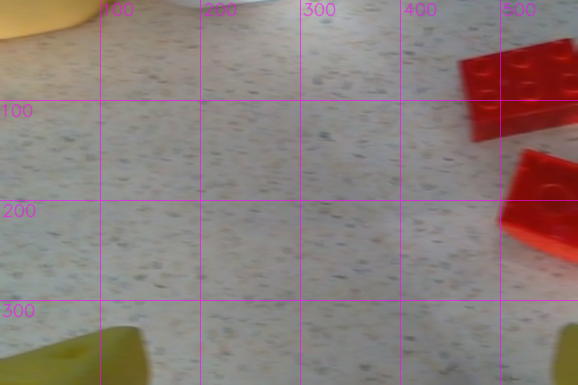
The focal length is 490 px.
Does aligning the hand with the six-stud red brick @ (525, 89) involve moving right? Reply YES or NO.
YES
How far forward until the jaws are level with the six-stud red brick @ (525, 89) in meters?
0.124 m
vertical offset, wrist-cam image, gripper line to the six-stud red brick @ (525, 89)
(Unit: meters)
0.014 m up
